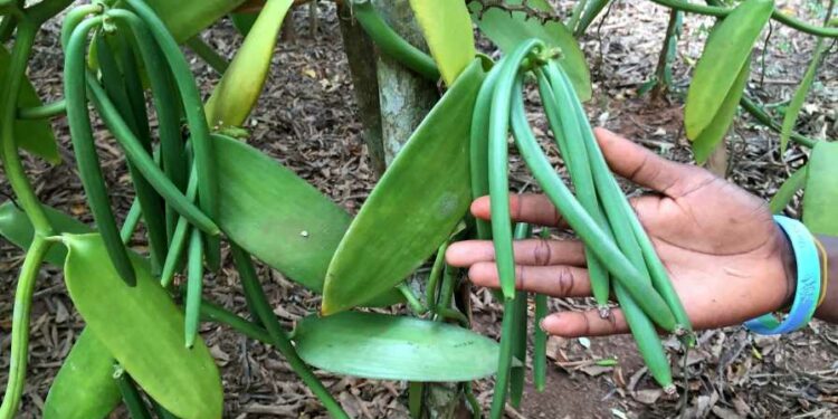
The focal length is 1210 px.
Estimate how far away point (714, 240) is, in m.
0.717
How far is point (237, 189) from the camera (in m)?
0.608
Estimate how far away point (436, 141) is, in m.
0.577
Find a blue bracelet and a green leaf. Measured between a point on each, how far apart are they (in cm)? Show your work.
Blue bracelet: pixel (802, 282), depth ≈ 72.2 cm
Green leaf: pixel (409, 205), depth ≈ 58.1 cm
Gap across the image ≈ 23.8 cm
Depth gap = 72.2 - 58.1 = 14.1 cm
Total distance = √(gap across the image² + depth gap²) = √(23.8² + 14.1²) = 27.7 cm
